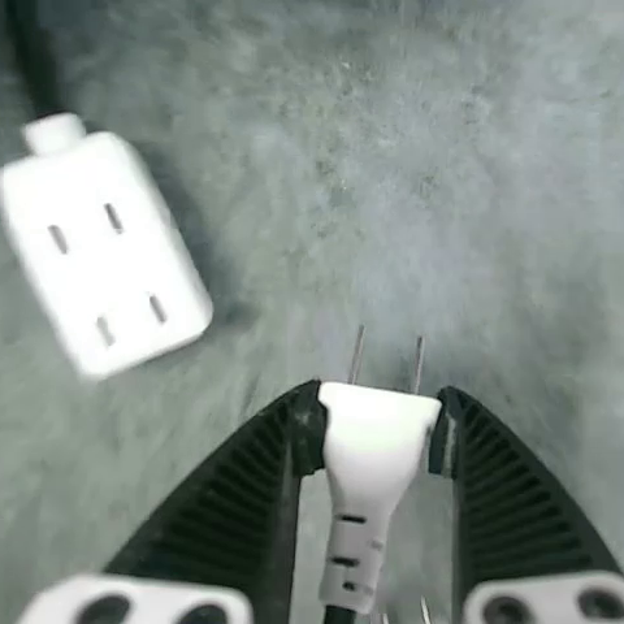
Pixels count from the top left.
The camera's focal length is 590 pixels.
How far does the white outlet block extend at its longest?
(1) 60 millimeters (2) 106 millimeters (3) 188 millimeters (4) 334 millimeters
(1)
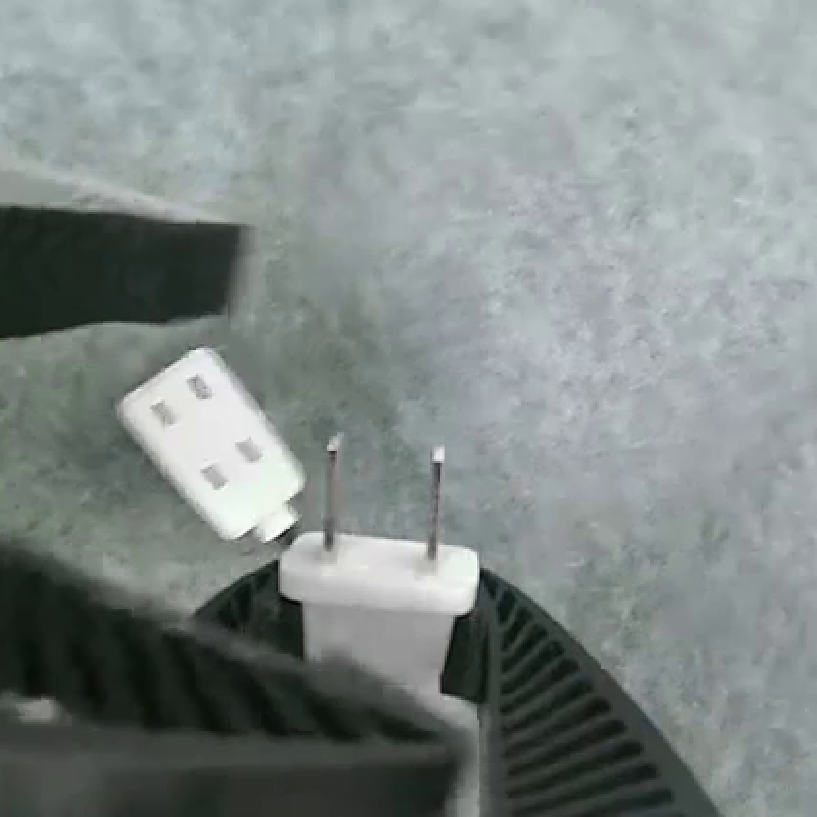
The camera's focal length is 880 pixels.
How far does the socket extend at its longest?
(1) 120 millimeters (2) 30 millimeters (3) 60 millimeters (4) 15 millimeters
(3)
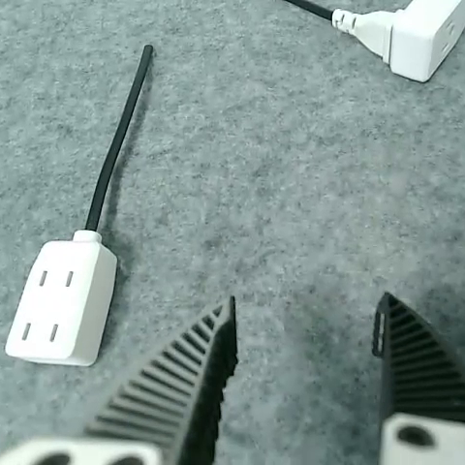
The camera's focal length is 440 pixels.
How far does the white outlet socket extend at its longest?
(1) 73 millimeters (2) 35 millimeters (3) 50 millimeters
(3)
